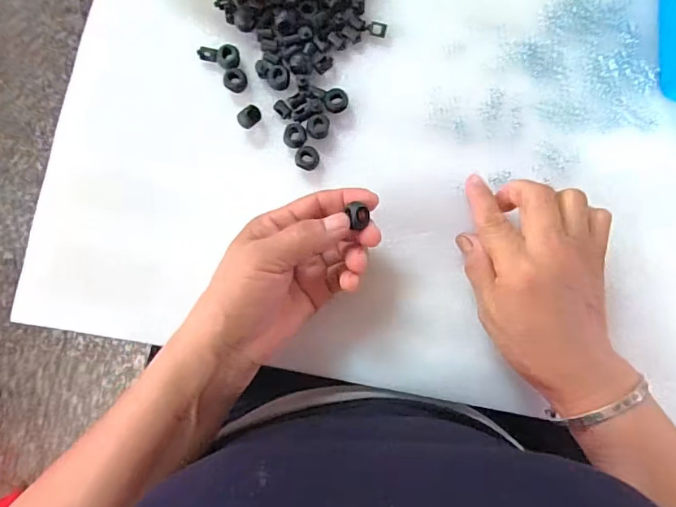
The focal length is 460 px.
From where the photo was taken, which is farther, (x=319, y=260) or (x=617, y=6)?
(x=617, y=6)

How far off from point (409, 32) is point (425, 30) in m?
0.012

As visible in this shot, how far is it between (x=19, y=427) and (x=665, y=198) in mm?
1036

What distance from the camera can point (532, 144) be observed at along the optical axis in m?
0.345

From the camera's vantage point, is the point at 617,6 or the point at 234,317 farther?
the point at 617,6

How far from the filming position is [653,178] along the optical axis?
33.9 cm

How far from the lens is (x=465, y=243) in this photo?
0.325 metres

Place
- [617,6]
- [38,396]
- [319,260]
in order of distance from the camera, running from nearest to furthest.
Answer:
[319,260]
[617,6]
[38,396]

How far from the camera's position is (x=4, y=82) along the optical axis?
0.953m

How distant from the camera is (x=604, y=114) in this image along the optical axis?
34.2 cm

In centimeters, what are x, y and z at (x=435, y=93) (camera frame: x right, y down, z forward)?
(7.3, -12.0, 34.7)

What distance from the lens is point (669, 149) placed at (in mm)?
338

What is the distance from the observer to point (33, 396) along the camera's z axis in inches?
34.00

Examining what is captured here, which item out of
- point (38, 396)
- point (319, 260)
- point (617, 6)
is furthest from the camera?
point (38, 396)

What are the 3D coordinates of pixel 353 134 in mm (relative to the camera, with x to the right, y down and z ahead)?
(12, -90, 349)

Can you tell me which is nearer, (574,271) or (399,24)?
(574,271)

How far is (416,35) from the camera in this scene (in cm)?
35.1

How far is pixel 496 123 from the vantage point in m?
0.345

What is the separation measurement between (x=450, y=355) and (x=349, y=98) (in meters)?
0.204

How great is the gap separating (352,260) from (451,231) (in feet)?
0.295

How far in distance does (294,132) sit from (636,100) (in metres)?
0.253

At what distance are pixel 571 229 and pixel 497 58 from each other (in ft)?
0.487

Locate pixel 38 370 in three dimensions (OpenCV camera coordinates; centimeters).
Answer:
(-55.4, 21.7, 86.6)
